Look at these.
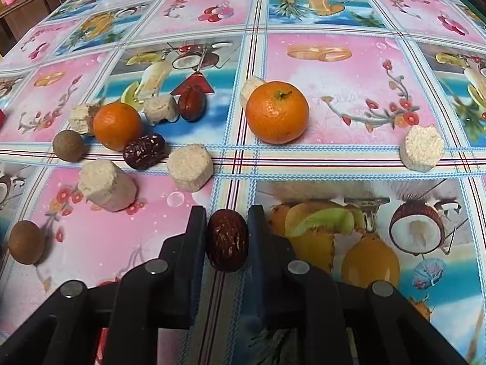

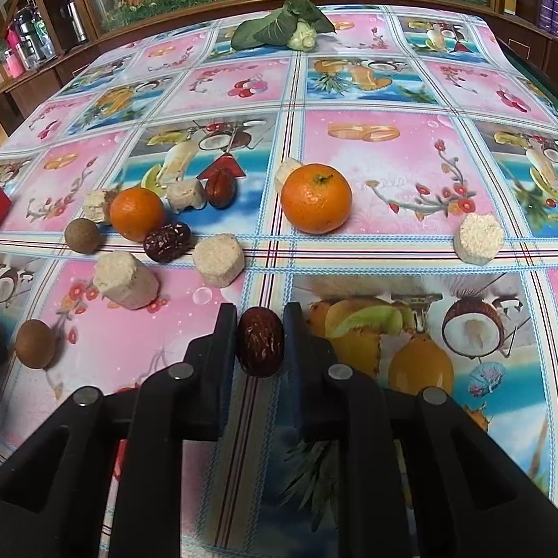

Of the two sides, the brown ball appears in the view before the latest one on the left.
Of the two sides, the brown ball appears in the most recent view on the left.
